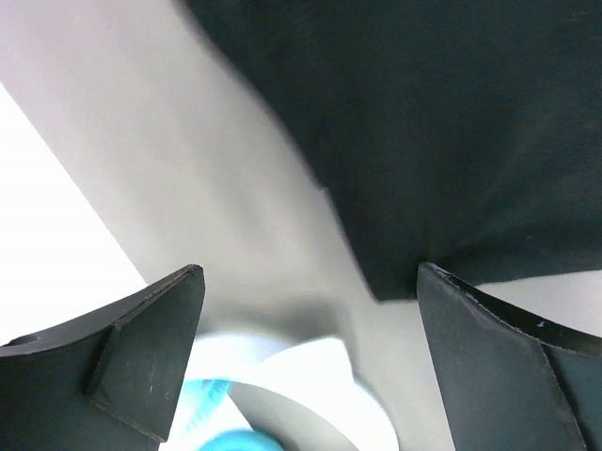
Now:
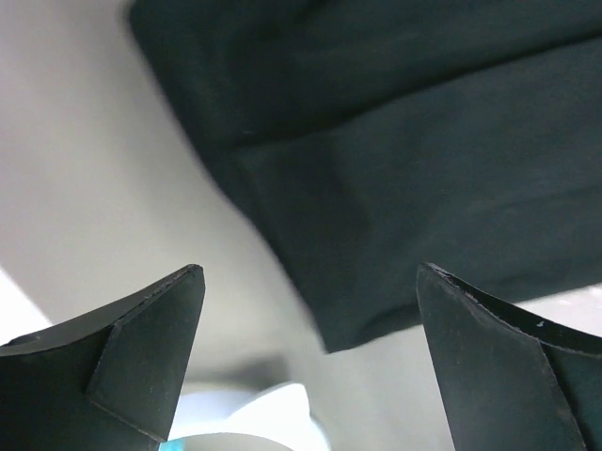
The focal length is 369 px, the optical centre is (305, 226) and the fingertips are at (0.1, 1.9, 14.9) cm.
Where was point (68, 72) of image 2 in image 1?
out of view
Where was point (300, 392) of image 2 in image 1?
[339, 348]
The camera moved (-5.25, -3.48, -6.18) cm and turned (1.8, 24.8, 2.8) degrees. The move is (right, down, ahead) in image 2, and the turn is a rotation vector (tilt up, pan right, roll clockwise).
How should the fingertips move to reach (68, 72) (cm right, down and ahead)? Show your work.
Same point in image 1: out of view, so can't triangulate
Estimated depth: about 16.6 cm
Right of the camera: about -10.9 cm
Down from the camera: about -7.0 cm
Offset = (right, down, depth) - fingertips = (-10.9, -7.0, 16.6) - (0.1, 1.9, 14.9) = (-11.0, -8.9, 1.7) cm
If I closed now, would that point be between the fingertips? no
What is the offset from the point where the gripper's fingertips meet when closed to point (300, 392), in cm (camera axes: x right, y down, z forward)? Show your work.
Same point in image 1: (339, 348)
Lens distortion: small
With the camera's turn undone = (339, 348) rotated by (-1.8, -24.8, -2.8) degrees = (180, 370)
Disparity in x = 180 - 300 = -120 px
Pixels from centre = 180 - 305 = -125 px
Depth = (focal length * move right - pixels from centre * move ahead) / disparity = (369 * (-5.25) - (-125) * (-6.18)) / (-120) = (-1937.25 - 772.5) / (-120) = -2709.75 / (-120) = 22.6 cm
Right of the camera = (x - centre x) * depth / focal length = (300 - 305) * 22.6 / 369 = -0.3 cm
Down from the camera = (y - centre y) * depth / focal length = (392 - 226) * 22.6 / 369 = 10.2 cm
Offset = (right, down, depth) - fingertips = (-0.3, 10.2, 22.6) - (0.1, 1.9, 14.9) = (-0.4, 8.3, 7.7) cm
If I closed now, would that point be between the fingertips? no
